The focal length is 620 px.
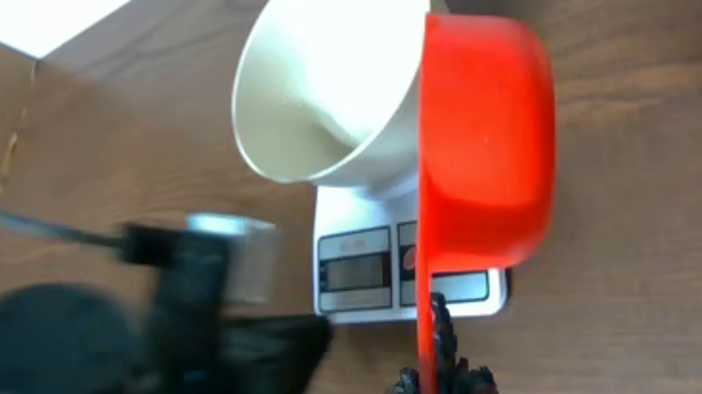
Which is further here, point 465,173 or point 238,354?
point 238,354

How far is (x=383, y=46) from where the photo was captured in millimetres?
450

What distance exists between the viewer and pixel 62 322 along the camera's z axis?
22.8cm

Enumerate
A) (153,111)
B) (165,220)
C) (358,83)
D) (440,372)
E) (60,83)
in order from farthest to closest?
(60,83), (153,111), (165,220), (358,83), (440,372)

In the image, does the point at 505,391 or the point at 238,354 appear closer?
the point at 238,354

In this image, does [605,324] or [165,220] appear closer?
[605,324]

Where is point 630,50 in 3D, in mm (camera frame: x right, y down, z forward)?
(170, -89, 359)

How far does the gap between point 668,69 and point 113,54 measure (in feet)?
2.421

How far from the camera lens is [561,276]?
1.146ft

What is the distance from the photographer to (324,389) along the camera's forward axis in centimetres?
44.9

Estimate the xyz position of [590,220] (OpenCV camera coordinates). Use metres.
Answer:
(0.139, 0.014, 0.346)

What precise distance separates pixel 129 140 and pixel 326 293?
0.419 meters

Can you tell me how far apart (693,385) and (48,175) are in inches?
33.45

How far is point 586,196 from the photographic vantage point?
353mm

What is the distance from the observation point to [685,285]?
0.988 ft

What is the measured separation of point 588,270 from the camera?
33.9cm

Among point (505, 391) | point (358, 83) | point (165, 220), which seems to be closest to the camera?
point (505, 391)

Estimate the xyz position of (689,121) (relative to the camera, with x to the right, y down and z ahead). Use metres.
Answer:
(0.187, -0.042, 0.323)

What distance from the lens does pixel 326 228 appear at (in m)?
0.464

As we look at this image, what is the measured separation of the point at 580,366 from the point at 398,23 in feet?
0.852

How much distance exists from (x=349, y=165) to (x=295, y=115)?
0.396ft

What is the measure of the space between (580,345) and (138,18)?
2.405 ft

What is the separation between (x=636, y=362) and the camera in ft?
1.008
